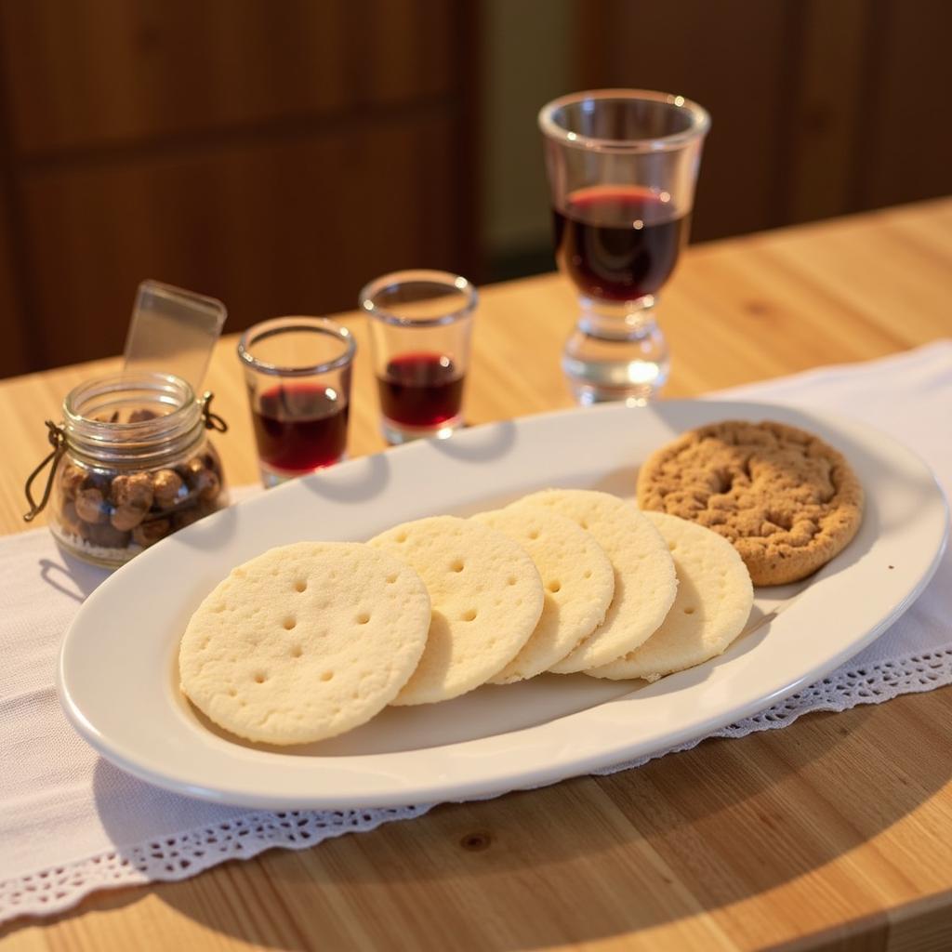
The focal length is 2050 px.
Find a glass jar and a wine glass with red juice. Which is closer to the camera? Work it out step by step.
Glass jar: pixel (130, 465), depth ≈ 68.6 cm
Wine glass with red juice: pixel (619, 227), depth ≈ 78.0 cm
Comparison: 68.6 < 78.0
Answer: glass jar
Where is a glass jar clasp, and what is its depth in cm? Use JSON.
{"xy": [49, 458], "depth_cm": 70.4}
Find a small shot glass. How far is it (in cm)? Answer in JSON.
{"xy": [419, 350], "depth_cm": 76.9}
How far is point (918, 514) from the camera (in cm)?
69.9
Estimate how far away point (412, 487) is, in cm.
72.5
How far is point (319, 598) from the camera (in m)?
0.629
